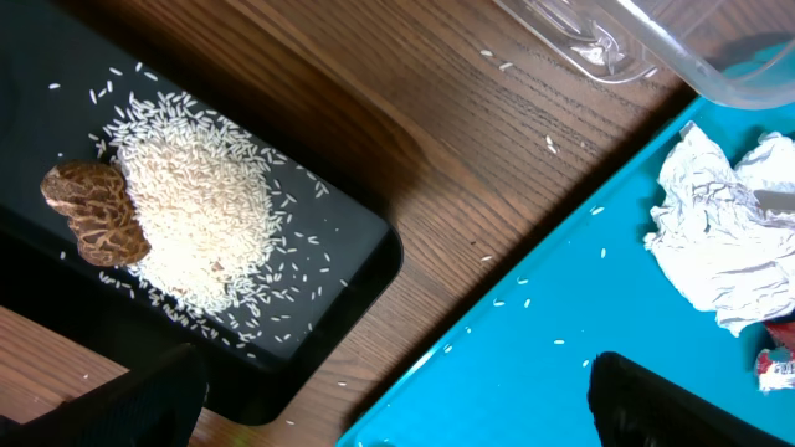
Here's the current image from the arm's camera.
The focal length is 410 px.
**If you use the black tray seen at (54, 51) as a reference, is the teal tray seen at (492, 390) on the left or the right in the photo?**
Right.

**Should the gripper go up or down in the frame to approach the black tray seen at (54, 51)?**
Up.

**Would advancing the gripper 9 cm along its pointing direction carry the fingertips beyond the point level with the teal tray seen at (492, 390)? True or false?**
False.

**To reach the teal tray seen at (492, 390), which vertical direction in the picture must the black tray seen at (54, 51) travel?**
Down.

